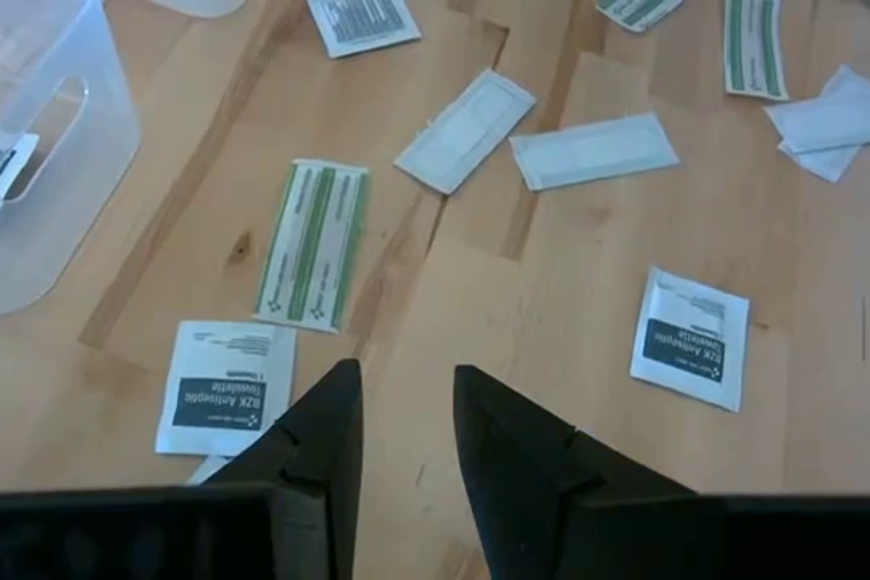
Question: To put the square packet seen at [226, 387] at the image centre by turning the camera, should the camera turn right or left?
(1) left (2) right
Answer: 1

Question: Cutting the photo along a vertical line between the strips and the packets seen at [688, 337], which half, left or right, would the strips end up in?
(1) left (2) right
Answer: 1

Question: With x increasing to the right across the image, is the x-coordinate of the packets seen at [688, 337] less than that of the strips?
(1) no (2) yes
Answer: 1

